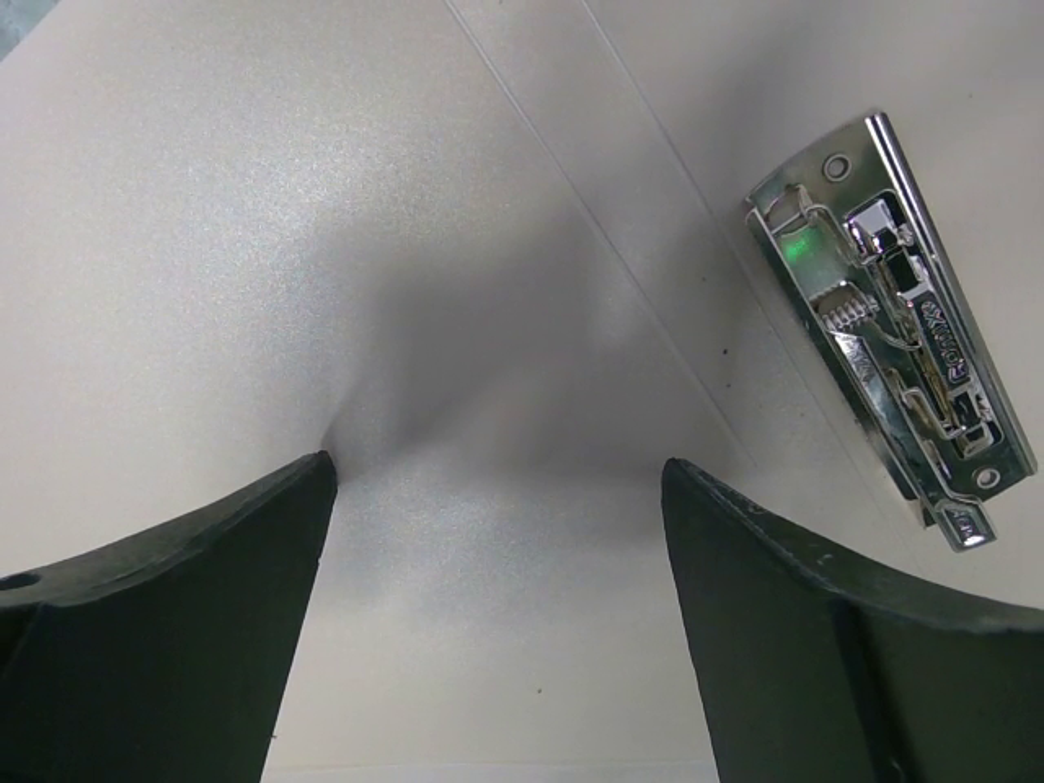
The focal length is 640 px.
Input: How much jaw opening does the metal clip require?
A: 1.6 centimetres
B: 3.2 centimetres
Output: B
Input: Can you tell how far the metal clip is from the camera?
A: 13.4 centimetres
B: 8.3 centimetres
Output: A
